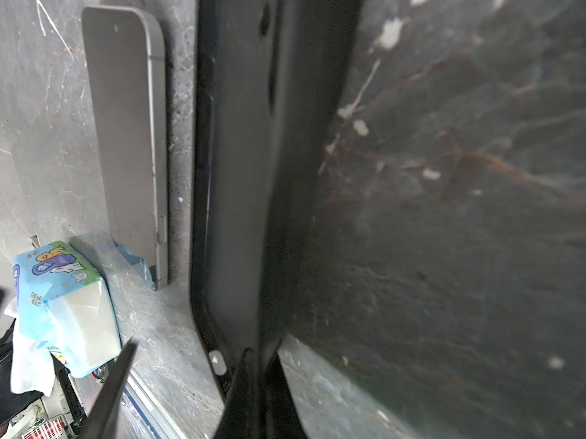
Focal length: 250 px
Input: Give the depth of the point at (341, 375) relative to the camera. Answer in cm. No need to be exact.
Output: About 10 centimeters.
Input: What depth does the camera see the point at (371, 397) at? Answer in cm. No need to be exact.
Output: 9 centimeters from the camera.
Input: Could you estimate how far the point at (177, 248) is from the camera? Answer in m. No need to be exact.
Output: I'd estimate 0.14 meters.
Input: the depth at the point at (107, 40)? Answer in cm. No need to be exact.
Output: Roughly 12 centimeters.
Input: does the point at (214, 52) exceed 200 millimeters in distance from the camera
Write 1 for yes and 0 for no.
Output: 0
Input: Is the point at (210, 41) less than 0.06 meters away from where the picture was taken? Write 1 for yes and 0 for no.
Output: 0
